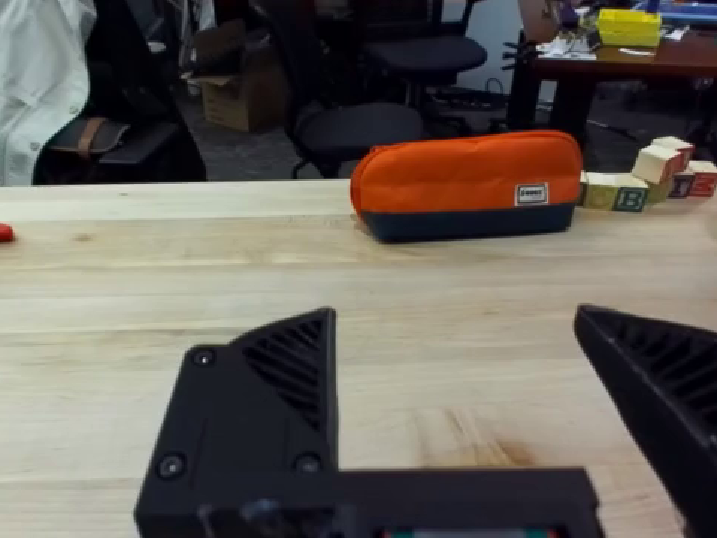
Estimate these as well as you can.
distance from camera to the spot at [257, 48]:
2.348 metres
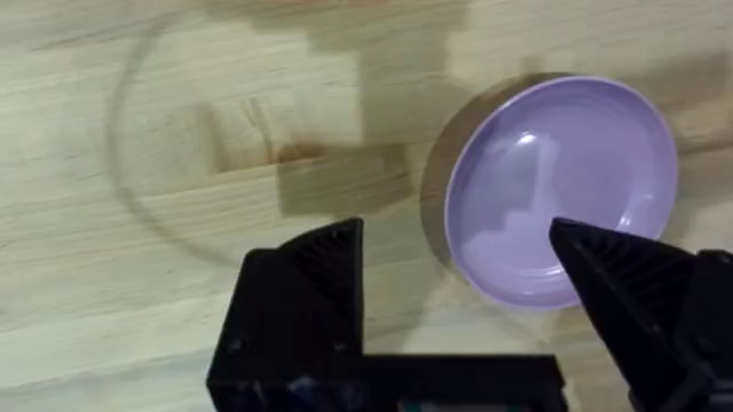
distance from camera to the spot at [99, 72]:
0.260 metres
